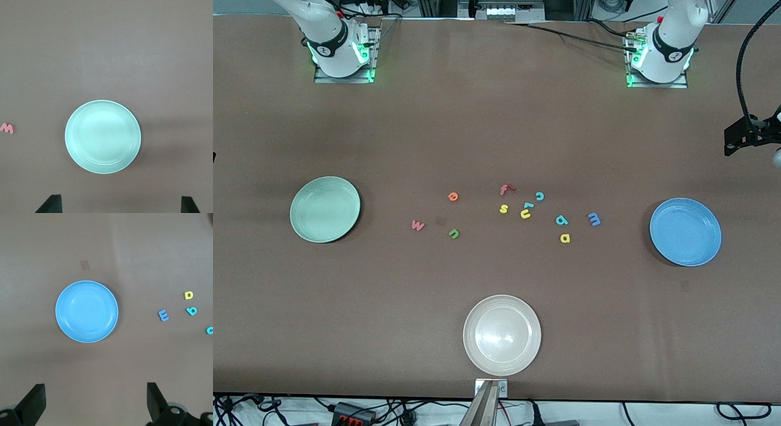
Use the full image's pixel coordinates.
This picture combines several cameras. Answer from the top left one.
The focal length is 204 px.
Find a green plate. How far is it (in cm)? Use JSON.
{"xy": [103, 136], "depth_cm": 55.2}
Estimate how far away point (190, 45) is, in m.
0.516
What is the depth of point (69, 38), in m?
0.511
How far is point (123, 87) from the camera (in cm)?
53.4
